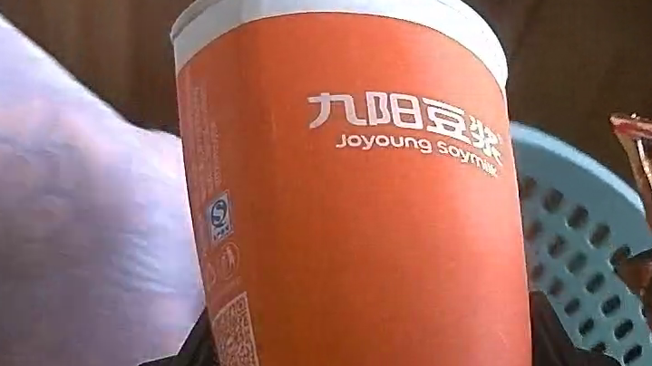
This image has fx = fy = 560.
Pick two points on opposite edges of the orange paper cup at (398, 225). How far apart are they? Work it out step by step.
Real size ≈ 6.0 cm
Edges: (197, 245), (520, 214)
Size in pixels = √((520 - 197)² + (245 - 214)²) = 324 px
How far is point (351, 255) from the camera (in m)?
0.08
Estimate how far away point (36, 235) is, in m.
0.17
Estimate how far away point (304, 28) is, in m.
0.09
